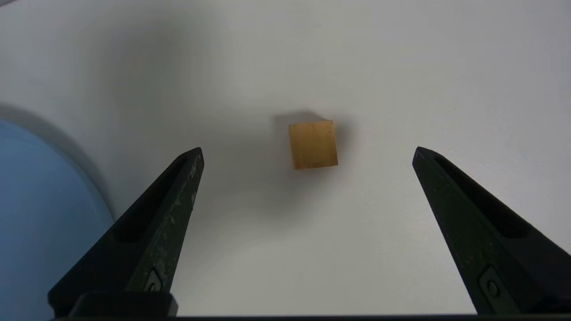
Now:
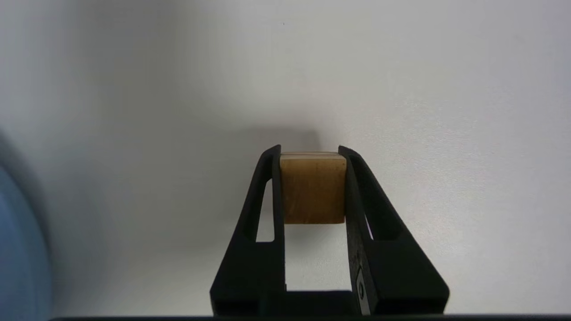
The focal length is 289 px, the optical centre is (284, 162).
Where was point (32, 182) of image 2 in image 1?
[98, 178]
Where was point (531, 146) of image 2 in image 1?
[495, 99]
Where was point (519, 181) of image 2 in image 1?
[489, 130]
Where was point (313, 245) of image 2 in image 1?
[320, 205]
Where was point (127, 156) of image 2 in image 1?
[166, 150]
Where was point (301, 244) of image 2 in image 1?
[310, 204]
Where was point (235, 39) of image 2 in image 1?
[239, 47]
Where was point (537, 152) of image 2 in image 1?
[501, 103]
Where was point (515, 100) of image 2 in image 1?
[474, 63]
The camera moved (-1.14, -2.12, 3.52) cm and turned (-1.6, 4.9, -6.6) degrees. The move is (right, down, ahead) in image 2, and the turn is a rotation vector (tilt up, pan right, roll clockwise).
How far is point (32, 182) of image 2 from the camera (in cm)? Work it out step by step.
Same point in image 1: (98, 178)
Lens distortion: small
Corrected for the turn = (98, 178) rotated by (1.6, -4.9, 6.6) degrees = (61, 146)
Parallax in y = 146 - 182 = -36 px
Pixels from centre = 146 - 162 = -16 px
Depth = (focal length * move down - pixels from centre * move ahead) / parallax = (289 * (-2.12) - (-16) * 3.52) / (-36) = (-612.68 - (-56.32)) / (-36) = -556.36 / (-36) = 15.5 cm
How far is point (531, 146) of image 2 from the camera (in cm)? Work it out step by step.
Same point in image 1: (495, 99)
Lens distortion: small
Corrected for the turn = (495, 99) rotated by (1.6, -4.9, 6.6) degrees = (466, 116)
Parallax in x = 466 - 531 = -65 px
Pixels from centre = 466 - 284 = 182 px
Depth = (focal length * move right - pixels from centre * move ahead) / parallax = (289 * (-1.14) - 182 * 3.52) / (-65) = (-329.46 - 640.64) / (-65) = -970.1 / (-65) = 14.9 cm
